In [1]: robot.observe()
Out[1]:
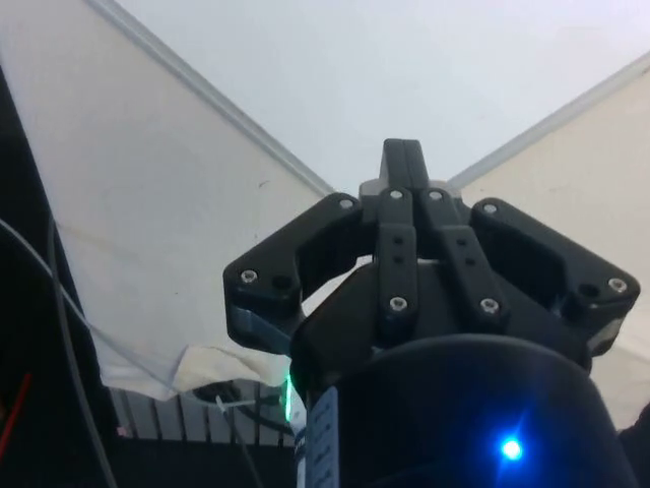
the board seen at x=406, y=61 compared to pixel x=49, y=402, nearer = board seen at x=406, y=61
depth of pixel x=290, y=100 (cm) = 54
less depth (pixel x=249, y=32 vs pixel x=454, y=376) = pixel x=454, y=376
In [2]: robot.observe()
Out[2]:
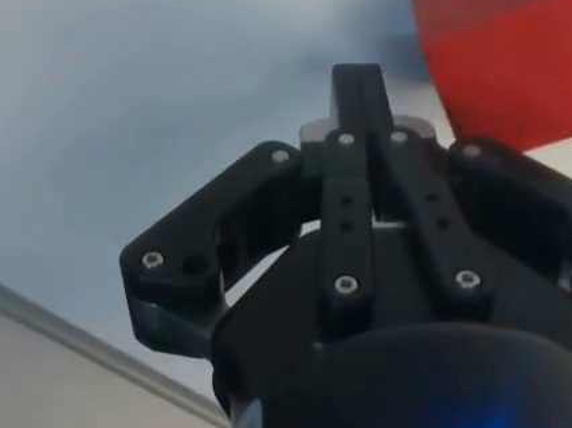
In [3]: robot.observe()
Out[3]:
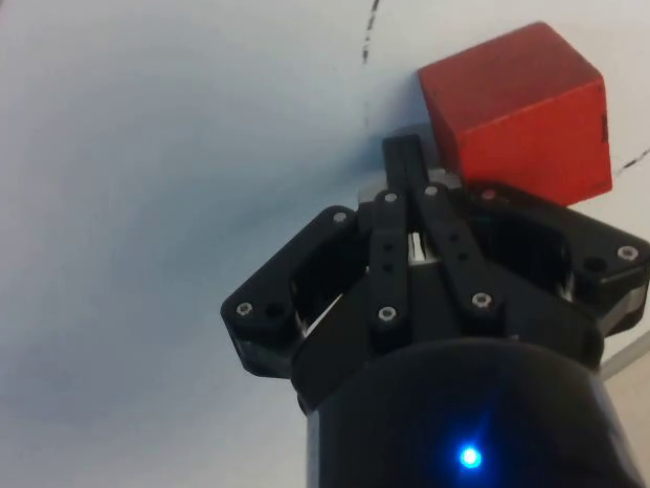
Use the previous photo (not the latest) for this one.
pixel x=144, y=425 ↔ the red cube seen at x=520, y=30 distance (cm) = 32
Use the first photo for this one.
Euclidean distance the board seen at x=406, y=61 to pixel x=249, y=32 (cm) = 13
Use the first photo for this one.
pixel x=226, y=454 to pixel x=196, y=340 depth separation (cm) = 22
